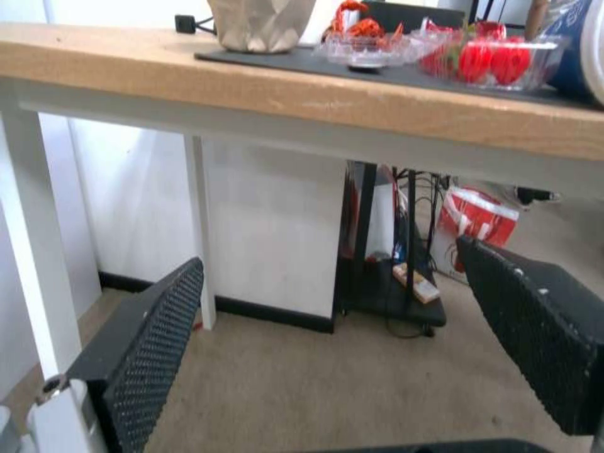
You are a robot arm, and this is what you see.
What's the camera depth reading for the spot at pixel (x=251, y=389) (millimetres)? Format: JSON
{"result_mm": 918}
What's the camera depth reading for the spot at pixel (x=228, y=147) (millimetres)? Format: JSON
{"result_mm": 934}
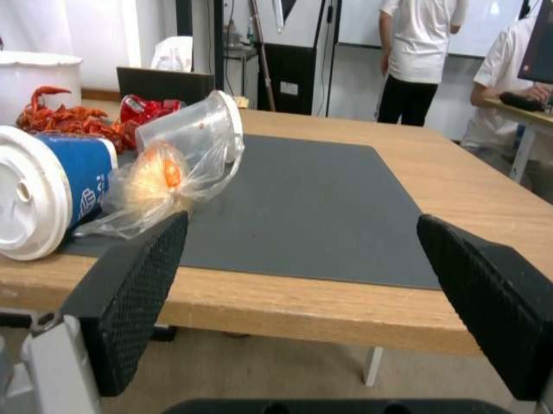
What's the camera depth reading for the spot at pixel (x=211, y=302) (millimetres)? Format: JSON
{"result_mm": 232}
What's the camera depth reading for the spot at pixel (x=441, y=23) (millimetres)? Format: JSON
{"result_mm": 1698}
